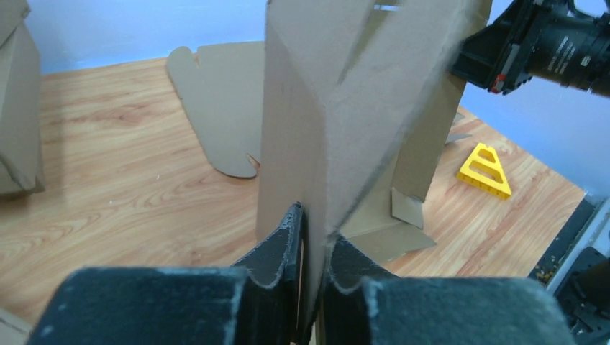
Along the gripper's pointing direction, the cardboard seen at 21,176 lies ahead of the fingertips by 10 centimeters.
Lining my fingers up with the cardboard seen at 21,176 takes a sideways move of 28 centimeters to the left.
